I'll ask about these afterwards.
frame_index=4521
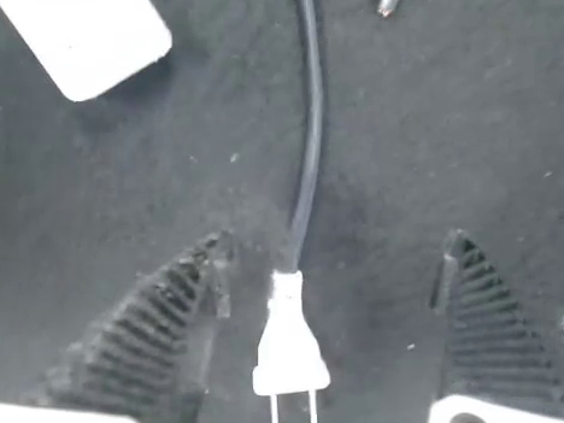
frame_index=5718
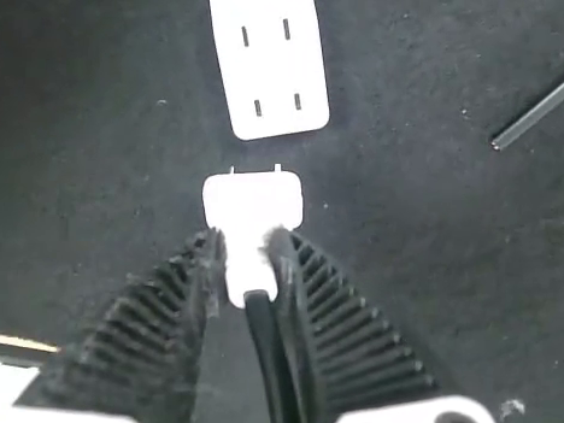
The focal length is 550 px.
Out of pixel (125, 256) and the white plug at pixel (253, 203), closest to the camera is the white plug at pixel (253, 203).
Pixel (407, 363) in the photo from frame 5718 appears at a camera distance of 4 inches.
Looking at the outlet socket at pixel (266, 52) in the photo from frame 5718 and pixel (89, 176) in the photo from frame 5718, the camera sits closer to the outlet socket at pixel (266, 52) in the photo from frame 5718.
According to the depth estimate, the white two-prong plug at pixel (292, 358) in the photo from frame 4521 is 6 inches from the camera.
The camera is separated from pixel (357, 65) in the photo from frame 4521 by 6 inches.
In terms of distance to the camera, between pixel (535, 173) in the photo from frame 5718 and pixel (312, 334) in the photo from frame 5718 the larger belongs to pixel (535, 173) in the photo from frame 5718.
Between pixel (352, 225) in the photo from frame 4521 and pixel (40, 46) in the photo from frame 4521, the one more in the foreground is pixel (40, 46) in the photo from frame 4521.
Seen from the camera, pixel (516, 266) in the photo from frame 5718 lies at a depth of 8 inches.
